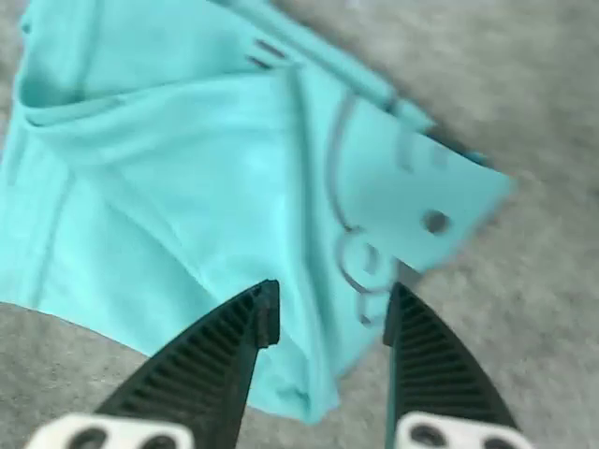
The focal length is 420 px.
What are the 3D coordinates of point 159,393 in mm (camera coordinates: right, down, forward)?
(-30, 33, 84)

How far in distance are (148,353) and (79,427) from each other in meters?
0.146

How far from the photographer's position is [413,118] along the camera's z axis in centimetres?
17.0

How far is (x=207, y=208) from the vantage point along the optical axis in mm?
182

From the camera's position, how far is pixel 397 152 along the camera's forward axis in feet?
0.570

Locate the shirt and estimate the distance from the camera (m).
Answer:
(186, 187), 0.179 m

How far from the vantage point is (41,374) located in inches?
8.31

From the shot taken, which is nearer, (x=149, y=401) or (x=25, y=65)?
(x=149, y=401)

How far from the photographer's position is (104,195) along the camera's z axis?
179 millimetres

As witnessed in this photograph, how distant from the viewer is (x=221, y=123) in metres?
0.169

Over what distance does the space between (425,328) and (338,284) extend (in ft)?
0.292

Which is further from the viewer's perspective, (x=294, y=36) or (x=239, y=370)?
(x=294, y=36)

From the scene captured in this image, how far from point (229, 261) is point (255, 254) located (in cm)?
1.2

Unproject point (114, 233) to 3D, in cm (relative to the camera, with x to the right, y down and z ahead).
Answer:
(-8.5, 0.4, 18.5)

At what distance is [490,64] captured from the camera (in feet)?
0.539

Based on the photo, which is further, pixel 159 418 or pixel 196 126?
pixel 196 126

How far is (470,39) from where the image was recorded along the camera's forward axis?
0.161 m

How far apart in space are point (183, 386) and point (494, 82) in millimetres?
155
